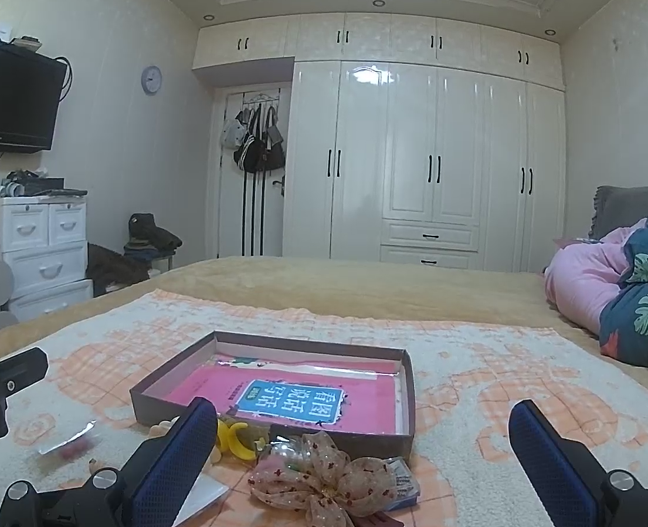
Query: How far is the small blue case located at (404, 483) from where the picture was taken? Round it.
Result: ~24 centimetres
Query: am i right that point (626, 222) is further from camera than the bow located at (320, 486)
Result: Yes
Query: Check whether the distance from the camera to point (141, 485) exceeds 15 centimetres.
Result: No
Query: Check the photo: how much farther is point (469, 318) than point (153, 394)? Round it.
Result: ~46 centimetres
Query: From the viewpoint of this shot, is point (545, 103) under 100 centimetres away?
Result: No
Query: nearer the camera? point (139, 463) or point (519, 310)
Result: Point (139, 463)
